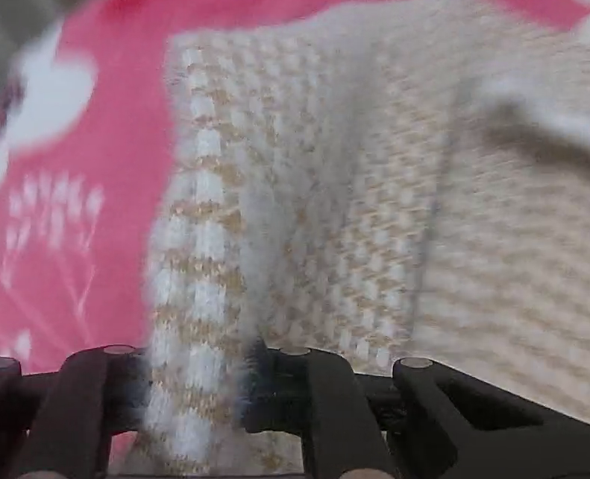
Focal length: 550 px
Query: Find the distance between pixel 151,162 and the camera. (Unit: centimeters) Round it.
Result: 34 centimeters
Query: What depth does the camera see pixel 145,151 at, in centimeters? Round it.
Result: 34 centimeters
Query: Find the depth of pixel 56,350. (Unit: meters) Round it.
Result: 0.28 meters
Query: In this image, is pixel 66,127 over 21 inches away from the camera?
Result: no
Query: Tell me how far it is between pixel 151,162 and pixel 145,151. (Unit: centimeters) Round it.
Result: 1 centimeter
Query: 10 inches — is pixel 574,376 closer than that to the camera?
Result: yes
